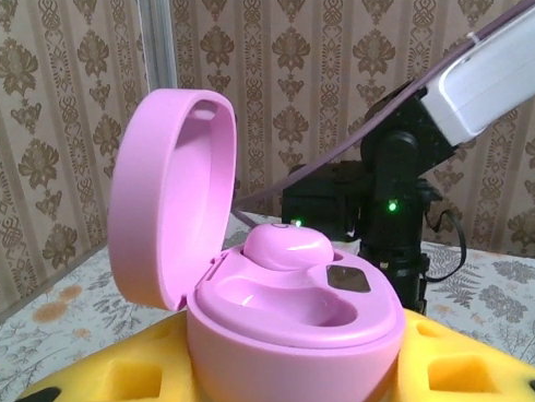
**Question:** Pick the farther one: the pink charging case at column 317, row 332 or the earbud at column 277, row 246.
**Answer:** The earbud

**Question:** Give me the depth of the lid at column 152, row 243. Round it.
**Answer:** 8 cm

